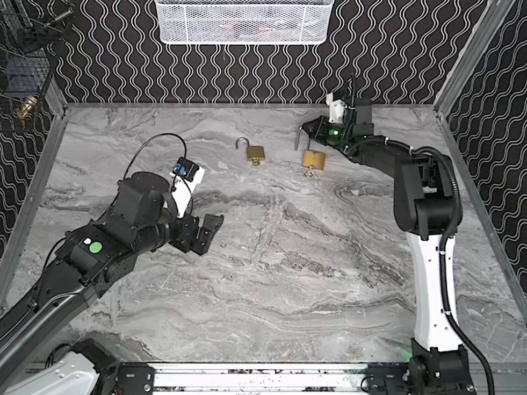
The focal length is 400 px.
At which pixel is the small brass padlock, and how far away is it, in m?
(254, 154), 1.110 m
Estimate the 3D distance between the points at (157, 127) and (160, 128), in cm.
1.1
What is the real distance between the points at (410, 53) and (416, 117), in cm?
19.9
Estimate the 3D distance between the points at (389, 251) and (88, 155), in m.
0.818
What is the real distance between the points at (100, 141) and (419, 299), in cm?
88.2
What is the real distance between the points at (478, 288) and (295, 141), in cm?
54.7
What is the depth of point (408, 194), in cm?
67.1
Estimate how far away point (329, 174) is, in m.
1.069
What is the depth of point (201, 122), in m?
1.196
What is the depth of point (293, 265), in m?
0.914
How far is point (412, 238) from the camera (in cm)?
68.9
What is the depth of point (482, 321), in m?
0.840
